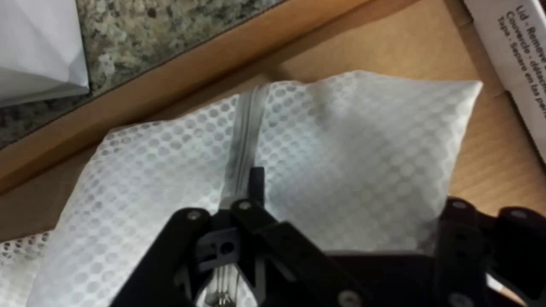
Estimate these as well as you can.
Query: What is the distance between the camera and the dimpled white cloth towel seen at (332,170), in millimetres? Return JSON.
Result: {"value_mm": 147}
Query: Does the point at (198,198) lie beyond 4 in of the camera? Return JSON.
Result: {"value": true}
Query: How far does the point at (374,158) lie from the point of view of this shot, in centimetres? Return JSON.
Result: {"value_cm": 13.8}
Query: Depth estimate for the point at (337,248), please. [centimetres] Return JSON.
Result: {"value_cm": 13.9}
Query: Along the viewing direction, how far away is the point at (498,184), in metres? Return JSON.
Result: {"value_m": 0.188}
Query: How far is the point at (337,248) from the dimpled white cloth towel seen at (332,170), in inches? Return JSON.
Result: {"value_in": 1.4}
